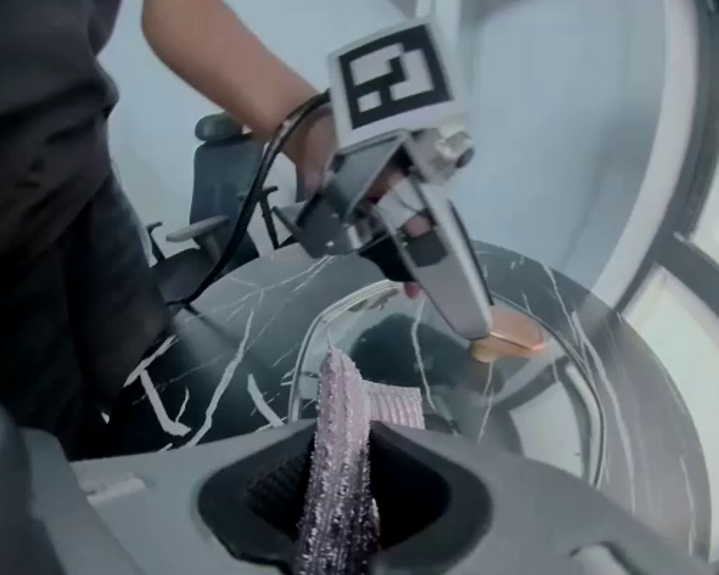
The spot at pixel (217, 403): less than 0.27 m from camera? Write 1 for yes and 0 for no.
1
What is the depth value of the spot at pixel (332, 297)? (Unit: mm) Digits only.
267
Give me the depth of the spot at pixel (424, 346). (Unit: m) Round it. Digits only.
0.21
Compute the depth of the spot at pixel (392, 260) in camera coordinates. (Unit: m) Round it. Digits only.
0.18
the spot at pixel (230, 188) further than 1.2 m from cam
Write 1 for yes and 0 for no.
0
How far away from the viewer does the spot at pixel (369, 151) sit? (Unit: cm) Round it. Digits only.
10
